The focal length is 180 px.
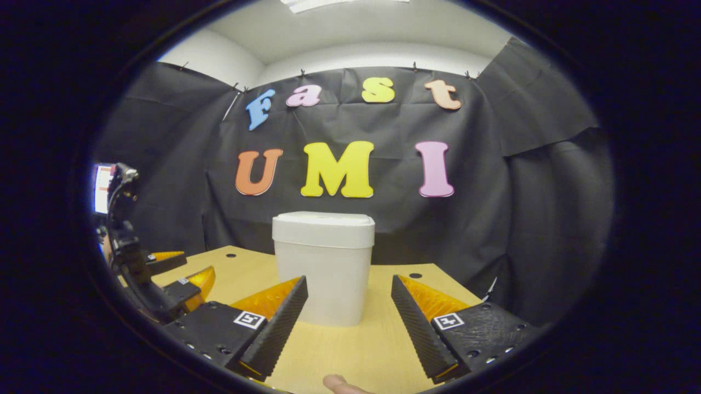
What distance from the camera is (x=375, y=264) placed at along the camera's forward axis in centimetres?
78.9

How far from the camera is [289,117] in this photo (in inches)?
33.60

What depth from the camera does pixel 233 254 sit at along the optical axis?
0.704 m

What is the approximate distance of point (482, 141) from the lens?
677 millimetres

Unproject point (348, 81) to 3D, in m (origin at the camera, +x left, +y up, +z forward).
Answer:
(0.030, 0.852, 0.832)

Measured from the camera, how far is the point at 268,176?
84.1cm

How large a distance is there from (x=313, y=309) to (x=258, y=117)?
1.172m

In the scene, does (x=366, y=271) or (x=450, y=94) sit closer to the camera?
(x=366, y=271)

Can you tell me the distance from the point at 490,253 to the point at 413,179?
1.958 ft

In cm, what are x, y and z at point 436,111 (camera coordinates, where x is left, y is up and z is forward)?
(-44.8, 55.1, 73.7)

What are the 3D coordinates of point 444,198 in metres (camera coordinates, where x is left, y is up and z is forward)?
(-0.420, 0.023, 0.728)

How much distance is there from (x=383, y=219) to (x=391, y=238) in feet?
0.355

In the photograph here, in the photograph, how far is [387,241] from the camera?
77.2 centimetres

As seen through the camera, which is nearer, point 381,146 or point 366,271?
point 366,271

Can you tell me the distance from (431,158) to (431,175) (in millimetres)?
94

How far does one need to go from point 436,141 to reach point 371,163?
0.350 m

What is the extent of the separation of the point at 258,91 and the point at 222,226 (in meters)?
1.093

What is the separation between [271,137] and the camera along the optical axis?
85.9 centimetres

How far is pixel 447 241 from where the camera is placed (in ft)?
2.433

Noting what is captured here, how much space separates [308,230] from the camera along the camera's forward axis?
11.31 inches

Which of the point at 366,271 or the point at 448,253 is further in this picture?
the point at 448,253
